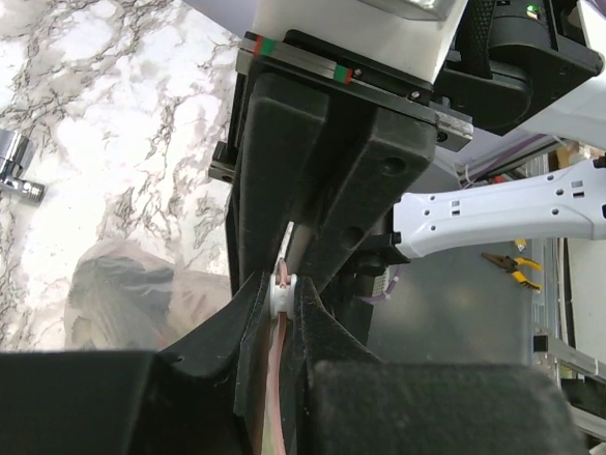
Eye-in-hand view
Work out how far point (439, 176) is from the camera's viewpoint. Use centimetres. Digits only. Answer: 75.9
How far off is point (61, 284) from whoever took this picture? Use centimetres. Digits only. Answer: 40.2
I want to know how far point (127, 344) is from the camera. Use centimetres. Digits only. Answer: 41.3
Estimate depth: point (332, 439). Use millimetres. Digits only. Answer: 29
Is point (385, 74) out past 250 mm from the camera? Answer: no
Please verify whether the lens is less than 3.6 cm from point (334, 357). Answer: no
